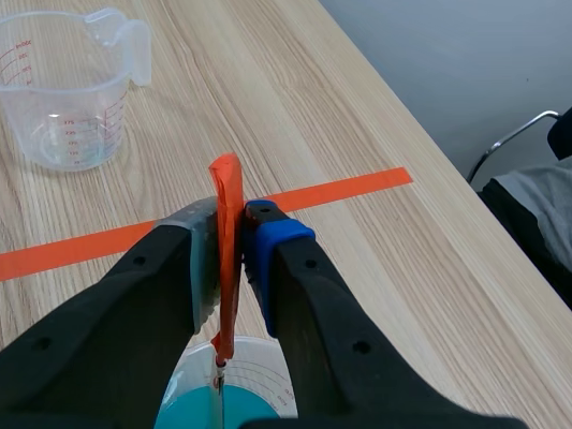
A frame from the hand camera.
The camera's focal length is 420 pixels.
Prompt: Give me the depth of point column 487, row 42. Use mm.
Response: Approximately 774mm

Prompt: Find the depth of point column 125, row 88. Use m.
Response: Approximately 0.282m

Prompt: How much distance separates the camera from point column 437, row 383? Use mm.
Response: Approximately 302mm

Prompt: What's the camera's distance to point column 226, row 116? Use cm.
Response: Approximately 40.2cm

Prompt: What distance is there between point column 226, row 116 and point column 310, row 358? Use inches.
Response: Approximately 13.9in

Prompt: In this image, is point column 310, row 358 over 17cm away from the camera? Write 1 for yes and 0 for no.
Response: 0

